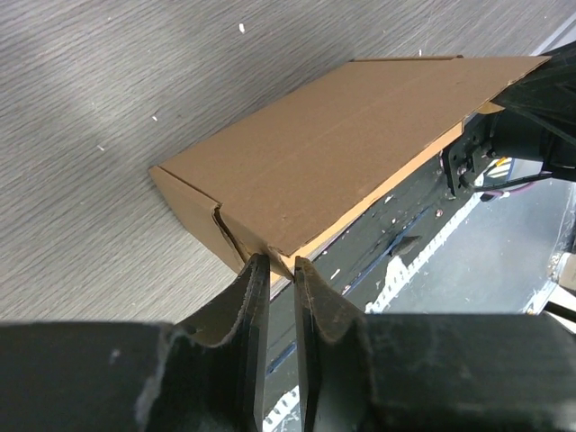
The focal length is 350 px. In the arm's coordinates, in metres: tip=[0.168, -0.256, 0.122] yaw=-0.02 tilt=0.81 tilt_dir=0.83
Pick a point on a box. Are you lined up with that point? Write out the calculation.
Box: at (273, 186)
Going straight down, the gripper lands at: (187, 205)
Offset right in the picture ~ 0.005 m
Offset up in the picture ~ 0.029 m
Picture right, in the arm's axes = (cos(yaw), sin(yaw)) = (cos(-0.02), sin(-0.02)) = (1.000, -0.020)
Picture up, in the arm's axes = (-sin(yaw), cos(yaw)) = (0.020, 1.000)
Move = offset right * picture right + offset up * picture up = 0.005 * (1.000, -0.020) + 0.029 * (0.020, 1.000) = (0.006, 0.029) m
Target = tip + move = (0.168, -0.256) + (0.006, 0.029) = (0.174, -0.227) m
Length of the move = sqrt(0.006**2 + 0.029**2) = 0.030 m
Lined up (within 0.02 m)? 0.030 >= 0.02, so no
